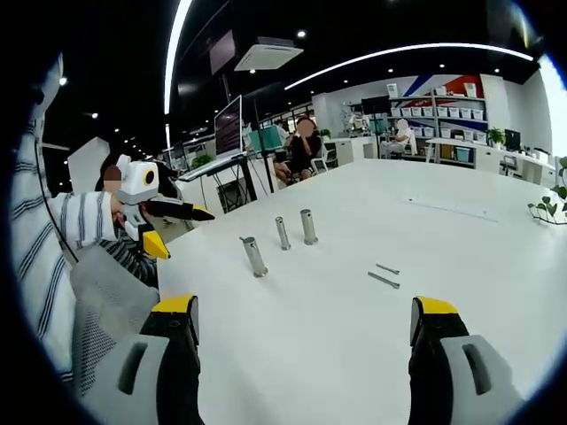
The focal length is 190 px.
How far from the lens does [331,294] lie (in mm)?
229

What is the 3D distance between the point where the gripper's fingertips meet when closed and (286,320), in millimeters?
101

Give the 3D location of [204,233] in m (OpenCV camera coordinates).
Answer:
(-0.265, 0.048, 0.497)

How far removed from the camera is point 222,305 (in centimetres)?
23.8

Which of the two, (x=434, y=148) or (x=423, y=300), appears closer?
(x=423, y=300)

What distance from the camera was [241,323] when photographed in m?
0.206

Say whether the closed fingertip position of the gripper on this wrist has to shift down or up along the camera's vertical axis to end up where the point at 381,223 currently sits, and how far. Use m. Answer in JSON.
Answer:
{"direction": "up", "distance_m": 0.048}

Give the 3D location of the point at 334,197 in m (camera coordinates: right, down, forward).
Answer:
(0.116, -0.057, 0.554)

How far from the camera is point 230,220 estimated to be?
54.7 cm

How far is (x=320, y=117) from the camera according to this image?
552.7 centimetres

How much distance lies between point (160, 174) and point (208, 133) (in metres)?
2.723

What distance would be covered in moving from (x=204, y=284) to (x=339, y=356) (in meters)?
0.251

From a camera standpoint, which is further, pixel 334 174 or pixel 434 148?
pixel 434 148

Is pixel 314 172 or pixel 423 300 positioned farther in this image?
pixel 314 172

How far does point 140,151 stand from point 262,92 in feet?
14.852

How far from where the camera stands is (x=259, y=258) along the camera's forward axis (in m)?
0.280

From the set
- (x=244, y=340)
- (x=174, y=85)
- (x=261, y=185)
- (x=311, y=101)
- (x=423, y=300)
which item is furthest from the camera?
(x=311, y=101)

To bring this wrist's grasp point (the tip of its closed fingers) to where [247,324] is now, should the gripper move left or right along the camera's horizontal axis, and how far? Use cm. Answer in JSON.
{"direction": "left", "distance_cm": 6.5}

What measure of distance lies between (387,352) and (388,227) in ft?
0.848

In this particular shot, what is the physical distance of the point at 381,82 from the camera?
3.990 metres

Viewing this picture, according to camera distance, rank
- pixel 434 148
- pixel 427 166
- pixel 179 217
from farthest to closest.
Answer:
pixel 434 148
pixel 427 166
pixel 179 217

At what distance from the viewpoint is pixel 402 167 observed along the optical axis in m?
0.766

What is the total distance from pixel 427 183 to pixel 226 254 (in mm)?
649

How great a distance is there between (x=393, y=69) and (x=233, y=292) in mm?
5927

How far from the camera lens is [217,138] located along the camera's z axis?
2.821 feet

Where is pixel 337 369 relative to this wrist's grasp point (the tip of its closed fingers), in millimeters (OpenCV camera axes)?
(36, 85, 7)

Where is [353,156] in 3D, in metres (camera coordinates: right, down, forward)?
(1.049, -1.112, 3.215)
